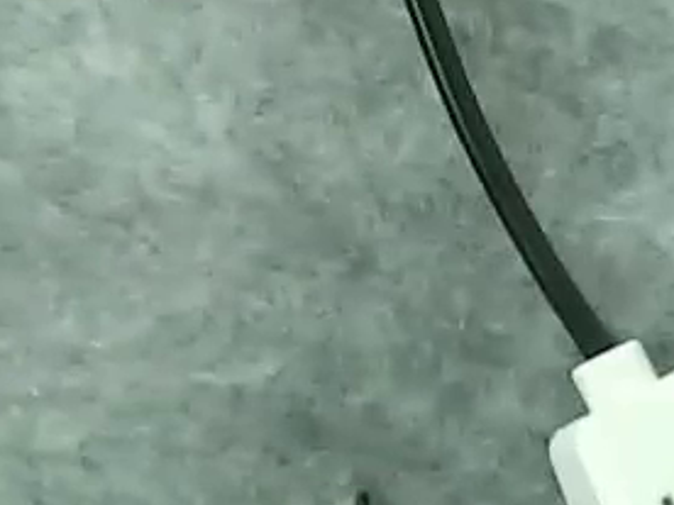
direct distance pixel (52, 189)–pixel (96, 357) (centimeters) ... 2.6
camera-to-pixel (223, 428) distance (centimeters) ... 16.6
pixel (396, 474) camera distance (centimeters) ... 16.7
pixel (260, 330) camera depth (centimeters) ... 17.0
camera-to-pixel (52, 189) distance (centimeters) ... 17.1
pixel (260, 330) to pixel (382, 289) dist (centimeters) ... 2.0
